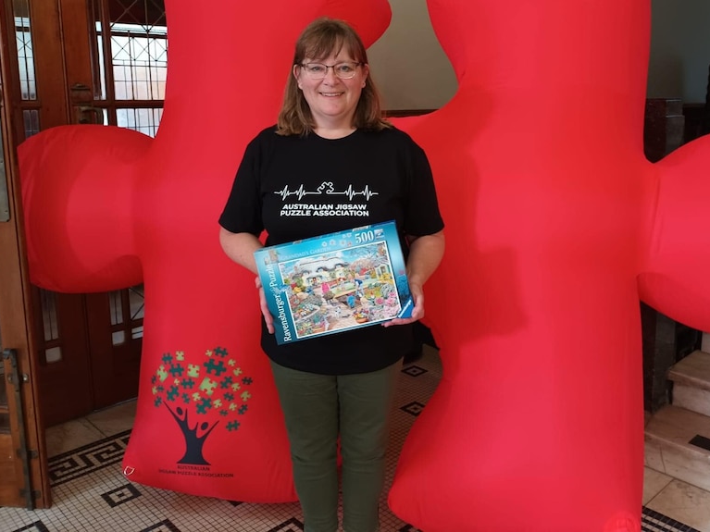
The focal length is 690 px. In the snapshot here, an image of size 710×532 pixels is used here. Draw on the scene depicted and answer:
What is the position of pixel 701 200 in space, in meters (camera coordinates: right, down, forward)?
(0.64, -0.12, 1.27)

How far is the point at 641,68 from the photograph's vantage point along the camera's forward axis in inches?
54.8

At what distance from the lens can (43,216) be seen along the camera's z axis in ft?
5.28

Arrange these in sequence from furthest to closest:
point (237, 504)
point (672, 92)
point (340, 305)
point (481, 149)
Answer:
point (672, 92)
point (237, 504)
point (481, 149)
point (340, 305)

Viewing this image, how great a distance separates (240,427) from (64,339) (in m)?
0.87

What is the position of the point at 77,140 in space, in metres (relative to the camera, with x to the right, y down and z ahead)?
(-0.65, -0.30, 1.63)

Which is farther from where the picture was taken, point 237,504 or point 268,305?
point 237,504

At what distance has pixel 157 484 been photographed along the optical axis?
5.43ft

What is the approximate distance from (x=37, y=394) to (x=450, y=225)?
1050 millimetres

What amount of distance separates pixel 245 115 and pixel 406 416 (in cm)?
112

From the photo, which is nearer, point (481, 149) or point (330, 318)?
point (330, 318)

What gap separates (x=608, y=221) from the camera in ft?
4.31

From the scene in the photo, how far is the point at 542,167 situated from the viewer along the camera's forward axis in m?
1.33

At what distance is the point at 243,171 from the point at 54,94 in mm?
1090

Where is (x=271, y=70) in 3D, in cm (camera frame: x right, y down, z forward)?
(-18, -43, 151)

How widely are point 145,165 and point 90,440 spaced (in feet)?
3.08

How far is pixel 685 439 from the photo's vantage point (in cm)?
185

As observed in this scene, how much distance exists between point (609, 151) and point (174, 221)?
3.00 ft

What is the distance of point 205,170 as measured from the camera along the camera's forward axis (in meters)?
1.51

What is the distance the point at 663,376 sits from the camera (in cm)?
199

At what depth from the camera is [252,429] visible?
1.59 m

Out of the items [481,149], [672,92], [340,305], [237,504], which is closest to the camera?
[340,305]
